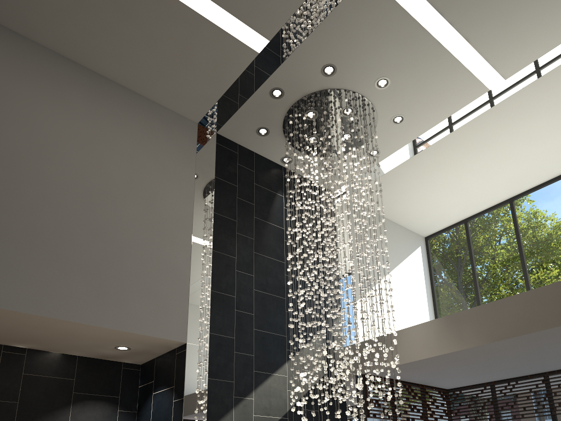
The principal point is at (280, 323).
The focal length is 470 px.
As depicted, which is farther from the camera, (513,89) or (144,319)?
(513,89)

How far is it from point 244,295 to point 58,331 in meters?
2.28

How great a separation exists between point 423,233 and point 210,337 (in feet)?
18.5

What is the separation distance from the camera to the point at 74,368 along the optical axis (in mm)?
5868

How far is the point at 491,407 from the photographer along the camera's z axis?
7.89 metres

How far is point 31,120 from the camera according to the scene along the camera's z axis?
500cm

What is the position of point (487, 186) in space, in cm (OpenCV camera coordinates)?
(350, -232, 798)

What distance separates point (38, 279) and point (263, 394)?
9.44 feet

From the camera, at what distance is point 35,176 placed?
4.87 metres

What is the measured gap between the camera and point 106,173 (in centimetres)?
539

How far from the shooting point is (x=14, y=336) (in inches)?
203

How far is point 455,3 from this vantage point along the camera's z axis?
16.1ft

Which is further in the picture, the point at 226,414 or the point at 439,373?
the point at 439,373

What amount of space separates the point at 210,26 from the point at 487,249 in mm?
5923

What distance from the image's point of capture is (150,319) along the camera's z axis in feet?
17.3

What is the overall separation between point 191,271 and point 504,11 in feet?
14.6

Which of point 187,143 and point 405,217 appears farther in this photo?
point 405,217

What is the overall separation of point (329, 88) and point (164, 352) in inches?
154

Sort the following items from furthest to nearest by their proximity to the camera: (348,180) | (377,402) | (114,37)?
(348,180) → (377,402) → (114,37)

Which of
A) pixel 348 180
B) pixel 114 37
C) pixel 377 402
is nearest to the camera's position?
pixel 114 37

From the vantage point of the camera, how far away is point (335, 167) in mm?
5989

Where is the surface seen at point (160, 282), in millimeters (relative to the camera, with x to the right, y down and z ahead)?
(-1392, -480, 5469)

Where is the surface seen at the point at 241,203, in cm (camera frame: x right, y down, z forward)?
(-55, -169, 662)
